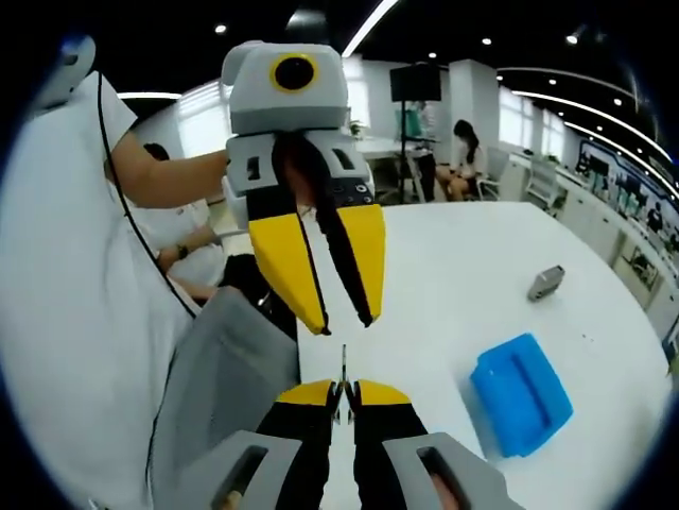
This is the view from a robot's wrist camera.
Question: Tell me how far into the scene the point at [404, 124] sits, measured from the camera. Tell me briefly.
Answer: The point at [404, 124] appears at a camera distance of 1473 mm.

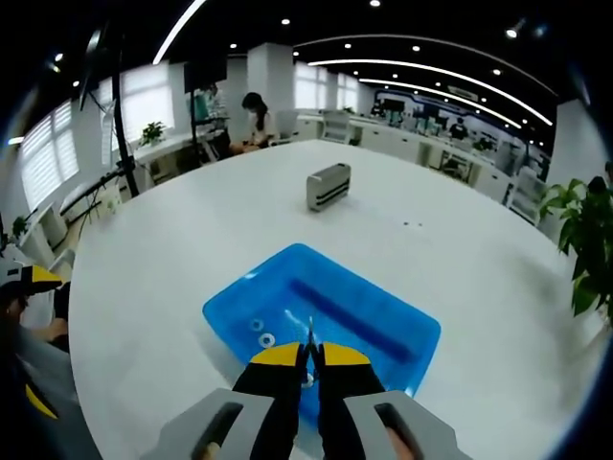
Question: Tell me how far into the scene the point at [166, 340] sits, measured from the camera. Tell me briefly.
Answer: The point at [166, 340] appears at a camera distance of 162 mm.

